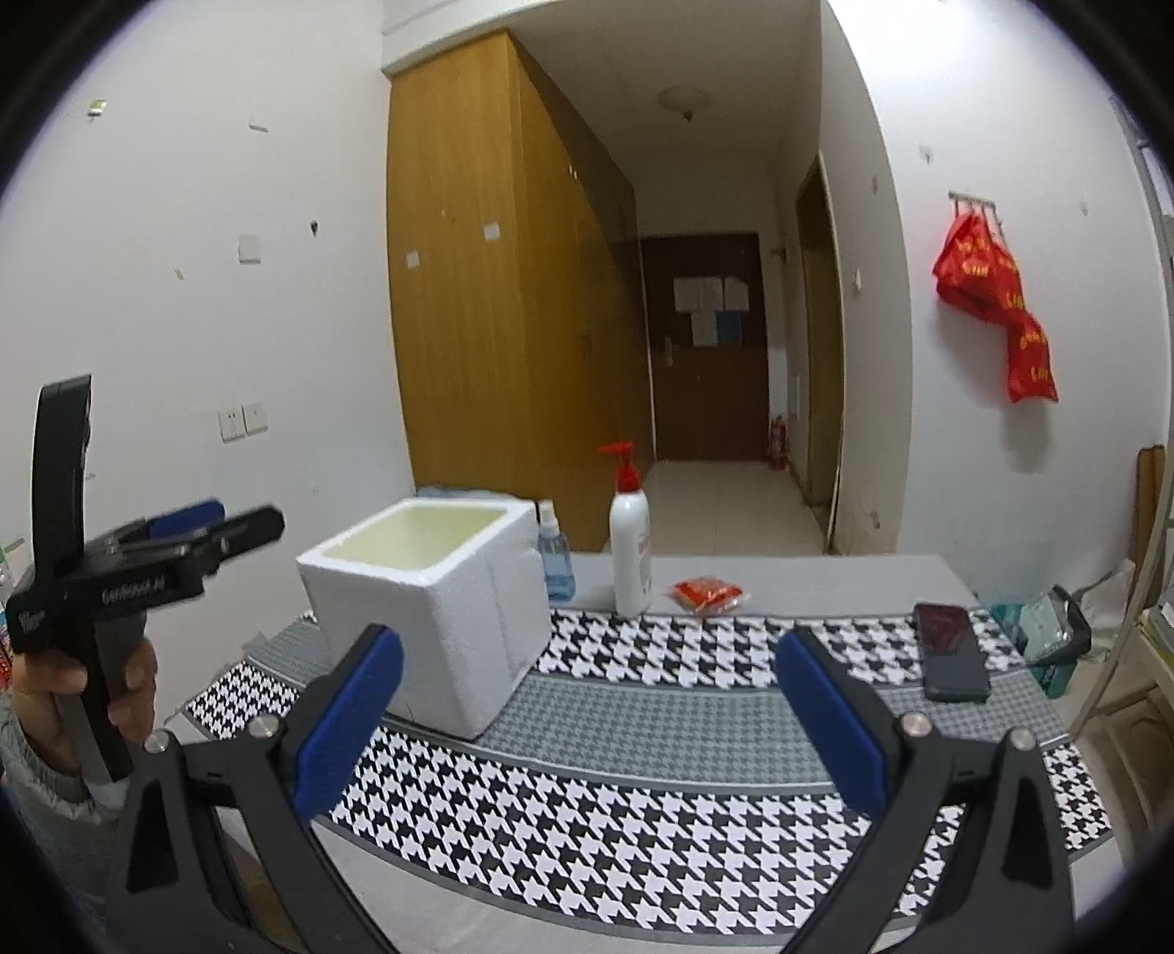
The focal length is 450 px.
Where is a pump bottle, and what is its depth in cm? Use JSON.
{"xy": [632, 544], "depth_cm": 48.4}
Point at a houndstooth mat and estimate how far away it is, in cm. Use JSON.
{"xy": [661, 800], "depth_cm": 27.3}
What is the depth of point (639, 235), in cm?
346.1
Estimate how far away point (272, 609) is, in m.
1.101
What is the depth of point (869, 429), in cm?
150.7
